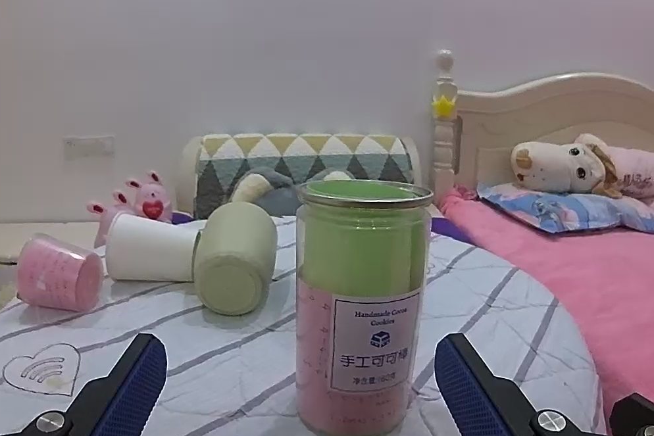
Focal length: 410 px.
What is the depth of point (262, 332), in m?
0.306
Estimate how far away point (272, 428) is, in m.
0.206
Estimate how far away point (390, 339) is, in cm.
18.2
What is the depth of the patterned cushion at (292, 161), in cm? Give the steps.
Actual span ~ 65.1 cm
Edges: (197, 178), (403, 142)
Span in the image = sqrt((403 - 197)**2 + (178 - 142)**2) = 209 px
Distance = focal length * actual span / span in the image = 410 * 65.1 / 209 = 127.7 cm
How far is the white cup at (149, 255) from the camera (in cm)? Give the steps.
Actual span ~ 5.9 cm
Edges: (146, 280), (154, 220)
Span in the image = sqrt((154 - 146)**2 + (280 - 220)**2) = 61 px
Distance = focal length * actual span / span in the image = 410 * 5.9 / 61 = 39.7 cm
